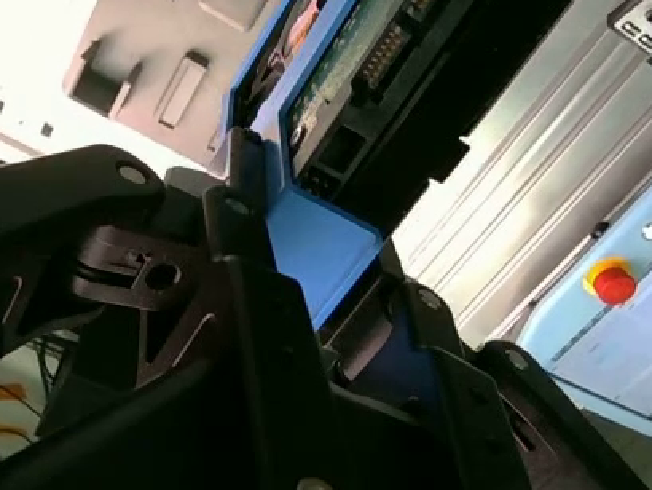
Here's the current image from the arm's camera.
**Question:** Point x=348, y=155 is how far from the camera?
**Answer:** 13.3 cm

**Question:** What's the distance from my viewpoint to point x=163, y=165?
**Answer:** 49.5 cm

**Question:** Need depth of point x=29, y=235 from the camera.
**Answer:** 8.6 cm

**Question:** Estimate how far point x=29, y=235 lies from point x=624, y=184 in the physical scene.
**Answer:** 54.1 cm

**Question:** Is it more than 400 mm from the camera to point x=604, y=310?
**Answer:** yes

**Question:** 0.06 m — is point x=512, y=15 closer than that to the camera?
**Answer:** no

